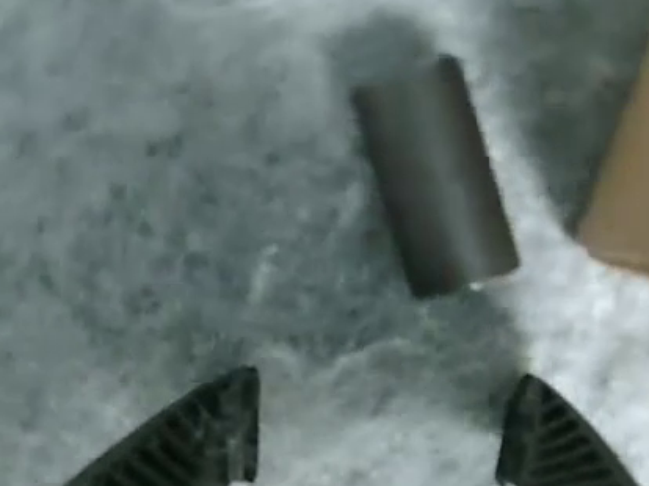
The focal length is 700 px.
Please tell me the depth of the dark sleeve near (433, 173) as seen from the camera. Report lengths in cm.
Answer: 10.7 cm
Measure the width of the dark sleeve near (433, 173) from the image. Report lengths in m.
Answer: 0.017 m
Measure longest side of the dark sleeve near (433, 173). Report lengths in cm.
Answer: 3.3 cm
